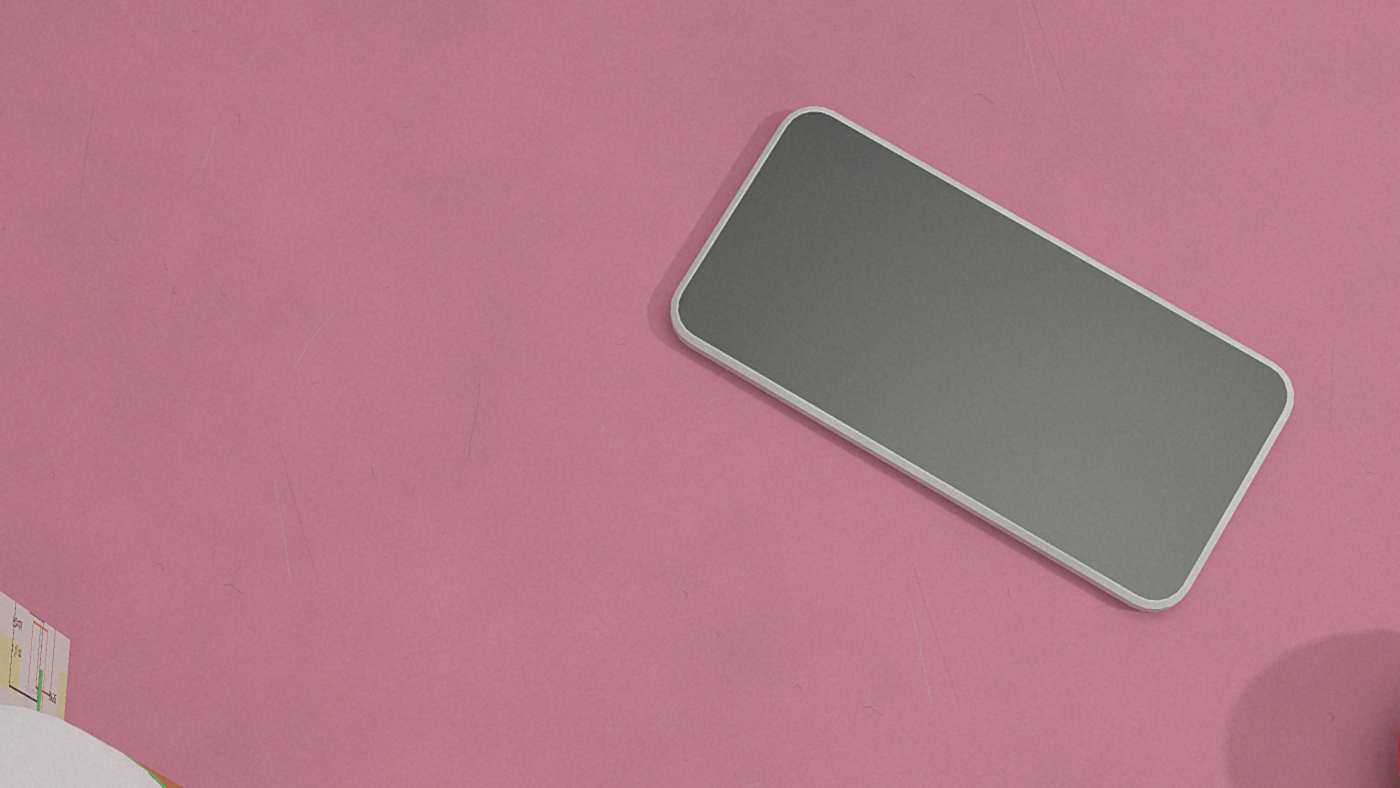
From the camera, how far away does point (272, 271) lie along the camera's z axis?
78.0cm

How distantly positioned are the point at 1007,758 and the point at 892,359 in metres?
0.107

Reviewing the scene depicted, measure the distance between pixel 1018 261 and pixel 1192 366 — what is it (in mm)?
53

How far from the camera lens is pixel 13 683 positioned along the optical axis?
0.697 meters

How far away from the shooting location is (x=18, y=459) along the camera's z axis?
768mm

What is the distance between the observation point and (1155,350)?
765mm

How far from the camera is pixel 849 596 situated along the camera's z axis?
0.759 m

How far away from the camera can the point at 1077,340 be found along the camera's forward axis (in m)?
0.766

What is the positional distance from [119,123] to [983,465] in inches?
9.81

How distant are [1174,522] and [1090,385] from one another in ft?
0.137

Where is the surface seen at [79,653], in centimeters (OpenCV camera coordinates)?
(-16.0, 6.7, 75.6)

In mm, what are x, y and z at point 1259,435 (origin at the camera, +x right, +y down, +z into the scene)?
(145, 11, 760)

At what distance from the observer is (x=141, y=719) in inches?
29.61

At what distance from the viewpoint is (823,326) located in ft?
2.516

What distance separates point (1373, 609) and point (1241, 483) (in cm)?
4.7

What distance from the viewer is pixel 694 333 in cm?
76.7

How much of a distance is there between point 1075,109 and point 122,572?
28.1 centimetres

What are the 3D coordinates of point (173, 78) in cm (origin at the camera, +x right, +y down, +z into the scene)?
(-14.2, -8.5, 79.2)
